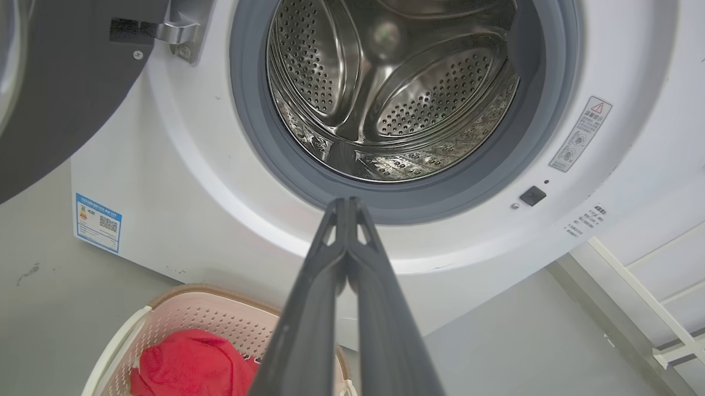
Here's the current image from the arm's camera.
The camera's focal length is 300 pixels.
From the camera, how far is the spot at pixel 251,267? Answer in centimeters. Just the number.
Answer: 46.0
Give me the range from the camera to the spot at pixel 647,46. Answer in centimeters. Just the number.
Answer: 24.1
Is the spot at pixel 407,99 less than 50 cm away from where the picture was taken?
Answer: no
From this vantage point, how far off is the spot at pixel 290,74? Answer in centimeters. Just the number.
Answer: 68.8
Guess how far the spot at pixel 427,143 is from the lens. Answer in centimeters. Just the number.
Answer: 71.0
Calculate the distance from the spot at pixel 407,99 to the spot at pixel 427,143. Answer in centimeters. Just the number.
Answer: 11.6
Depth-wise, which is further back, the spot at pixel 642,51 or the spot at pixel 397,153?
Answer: spot at pixel 397,153
